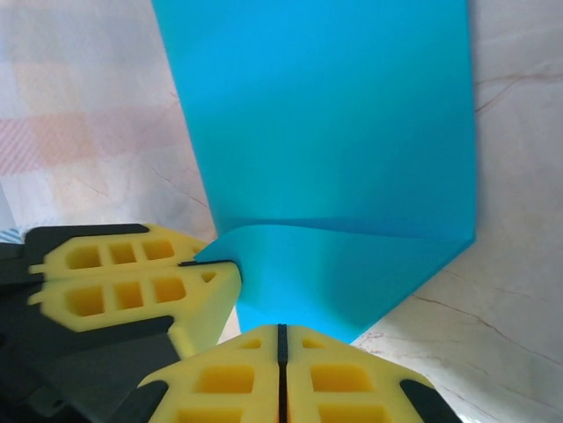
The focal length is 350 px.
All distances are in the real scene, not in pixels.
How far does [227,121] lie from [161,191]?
0.065 meters

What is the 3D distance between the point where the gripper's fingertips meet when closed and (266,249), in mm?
36

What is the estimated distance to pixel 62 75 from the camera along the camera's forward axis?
8.38 inches

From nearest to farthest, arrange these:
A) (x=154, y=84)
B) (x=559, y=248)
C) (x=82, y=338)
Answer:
(x=559, y=248), (x=82, y=338), (x=154, y=84)

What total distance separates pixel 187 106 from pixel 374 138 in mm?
78

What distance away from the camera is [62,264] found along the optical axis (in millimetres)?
109

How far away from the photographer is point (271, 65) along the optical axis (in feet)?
0.319

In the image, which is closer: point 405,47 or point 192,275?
point 405,47

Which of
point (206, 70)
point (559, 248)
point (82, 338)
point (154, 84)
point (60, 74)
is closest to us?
point (559, 248)

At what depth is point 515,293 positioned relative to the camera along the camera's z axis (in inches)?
2.80

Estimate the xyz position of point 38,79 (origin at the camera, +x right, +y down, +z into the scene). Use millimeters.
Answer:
(-174, -97, 249)

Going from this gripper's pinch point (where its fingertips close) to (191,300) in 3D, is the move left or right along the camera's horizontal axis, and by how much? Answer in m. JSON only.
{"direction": "left", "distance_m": 0.029}

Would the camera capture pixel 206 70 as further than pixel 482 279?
Yes

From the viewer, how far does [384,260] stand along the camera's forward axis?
0.090m

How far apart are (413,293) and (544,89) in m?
0.052

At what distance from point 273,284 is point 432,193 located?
0.218 ft

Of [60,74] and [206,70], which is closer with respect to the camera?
[206,70]

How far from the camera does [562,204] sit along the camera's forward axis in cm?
6.2

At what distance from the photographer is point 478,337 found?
0.079 metres

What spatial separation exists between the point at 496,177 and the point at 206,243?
10.0 centimetres

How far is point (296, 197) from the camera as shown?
0.346ft

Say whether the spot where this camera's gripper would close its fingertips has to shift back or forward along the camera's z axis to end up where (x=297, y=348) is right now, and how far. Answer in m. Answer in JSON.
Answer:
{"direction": "back", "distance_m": 0.018}

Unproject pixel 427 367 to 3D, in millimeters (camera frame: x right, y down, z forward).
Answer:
(40, 41, 91)

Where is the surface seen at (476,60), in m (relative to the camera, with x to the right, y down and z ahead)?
(0.037, -0.029, 0.064)

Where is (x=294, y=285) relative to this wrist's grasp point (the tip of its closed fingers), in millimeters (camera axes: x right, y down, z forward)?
(4, -11, 23)

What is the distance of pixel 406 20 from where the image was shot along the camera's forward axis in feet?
0.226
